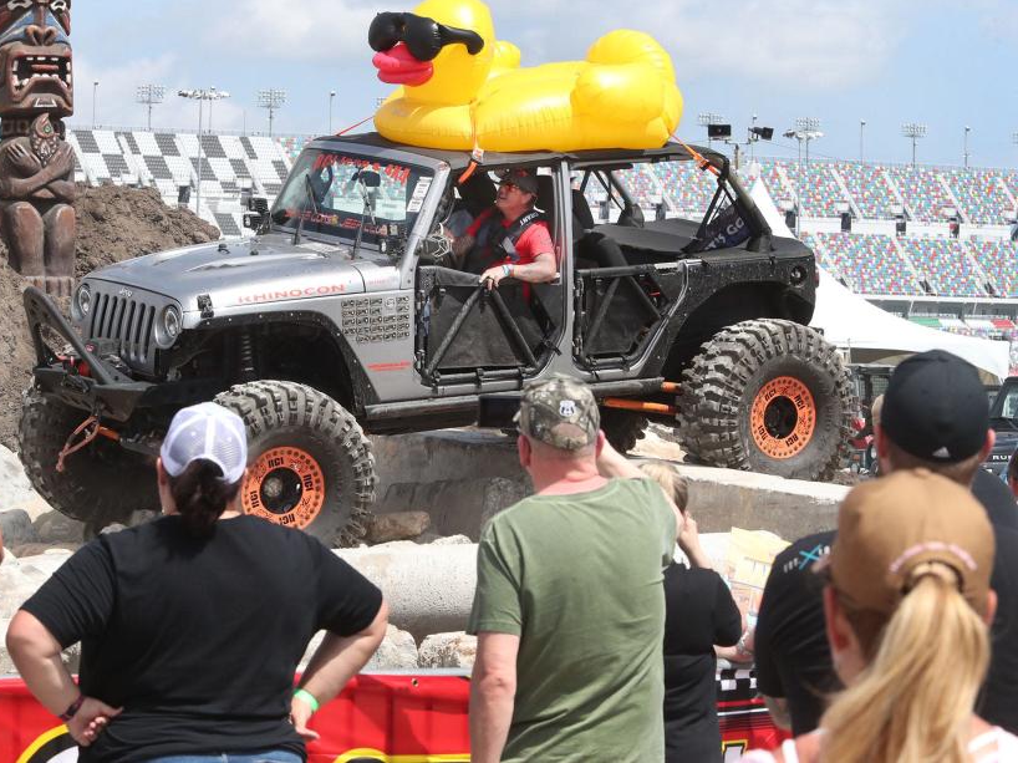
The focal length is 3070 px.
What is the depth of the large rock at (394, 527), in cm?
1777.8
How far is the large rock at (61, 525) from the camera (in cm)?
1889.4
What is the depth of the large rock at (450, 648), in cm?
1118.8
